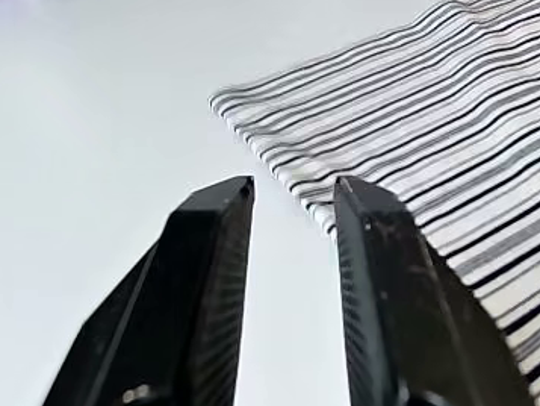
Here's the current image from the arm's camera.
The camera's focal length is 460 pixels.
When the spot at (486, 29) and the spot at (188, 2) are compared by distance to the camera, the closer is the spot at (486, 29).
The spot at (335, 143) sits 26.6 centimeters from the camera.
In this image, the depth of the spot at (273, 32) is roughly 38.2 centimeters.
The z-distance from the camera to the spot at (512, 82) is 27.6 centimeters.
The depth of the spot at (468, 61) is 30.1 centimeters.
